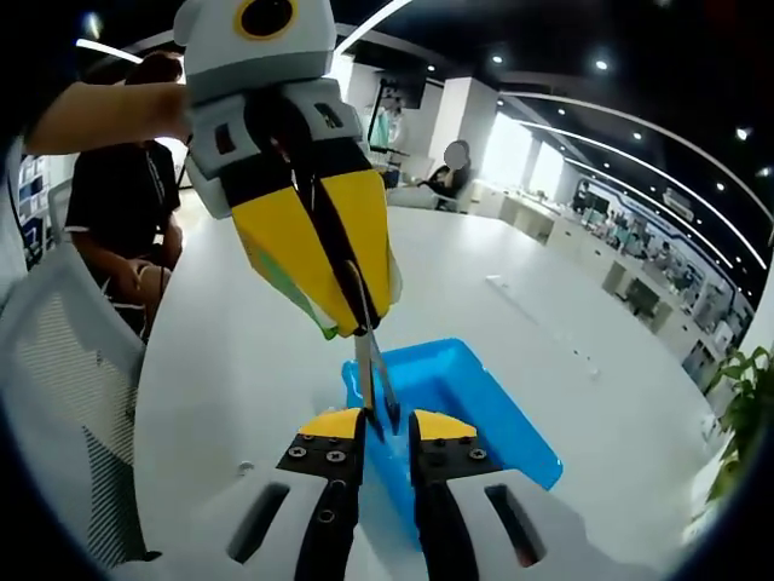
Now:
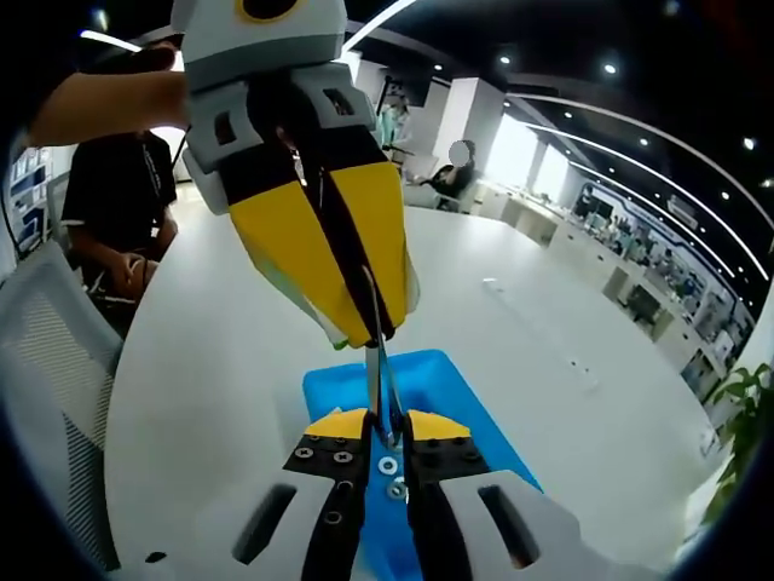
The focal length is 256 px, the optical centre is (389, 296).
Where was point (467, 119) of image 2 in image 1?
[461, 119]
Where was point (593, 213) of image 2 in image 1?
[589, 209]
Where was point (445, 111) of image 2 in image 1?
[439, 112]
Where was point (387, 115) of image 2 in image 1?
[383, 118]
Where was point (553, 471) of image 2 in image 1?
[563, 451]
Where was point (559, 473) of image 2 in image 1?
[569, 453]
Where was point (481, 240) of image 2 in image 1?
[480, 238]
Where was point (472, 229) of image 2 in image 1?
[470, 228]
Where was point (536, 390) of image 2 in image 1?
[542, 377]
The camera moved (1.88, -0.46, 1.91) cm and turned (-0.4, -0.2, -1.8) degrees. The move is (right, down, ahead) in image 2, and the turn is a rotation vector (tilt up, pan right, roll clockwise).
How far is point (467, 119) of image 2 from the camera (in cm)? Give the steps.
Same point in image 1: (461, 119)
Lens distortion: too large to triangulate
Depth by eye ≈ 319.3 cm
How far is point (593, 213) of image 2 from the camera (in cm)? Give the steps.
Same point in image 1: (589, 209)
Lens distortion: too large to triangulate
Depth by eye ≈ 356.2 cm
